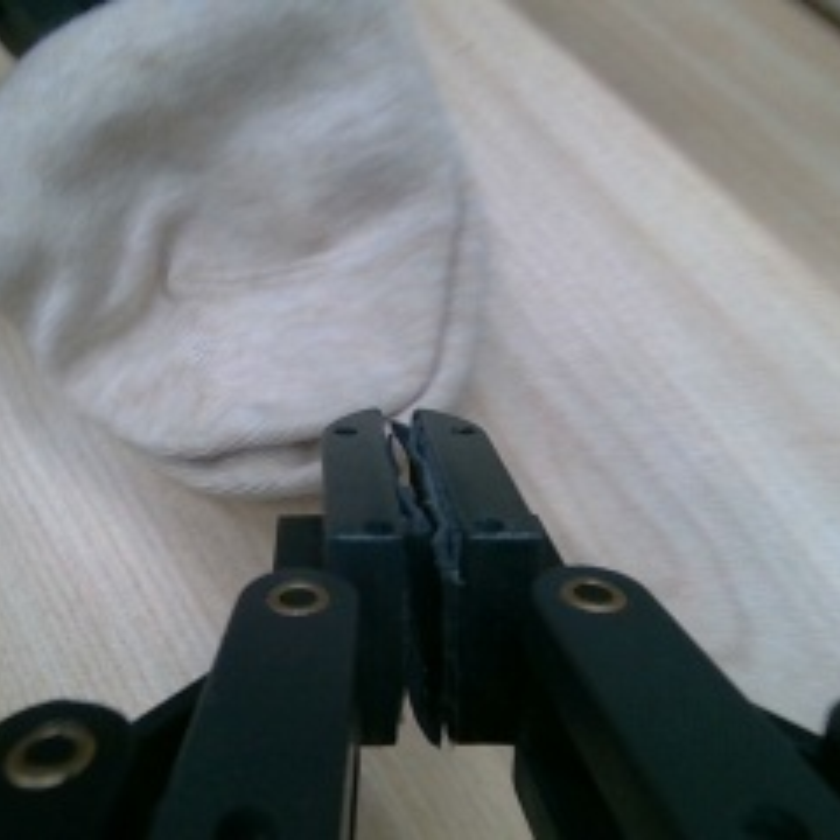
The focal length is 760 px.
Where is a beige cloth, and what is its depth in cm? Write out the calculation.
Location: (190, 197)
Edges: (58, 377), (425, 74)
Span in pixels = sqrt((425 - 58)**2 + (377 - 74)**2) = 476 px
Physical span ~ 6.9 cm
Depth = focal length * physical span / span in pixels = 760 * 6.9 / 476 = 11.0 cm
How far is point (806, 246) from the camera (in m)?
0.142
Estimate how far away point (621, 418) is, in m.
0.135
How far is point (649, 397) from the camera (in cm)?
13.5
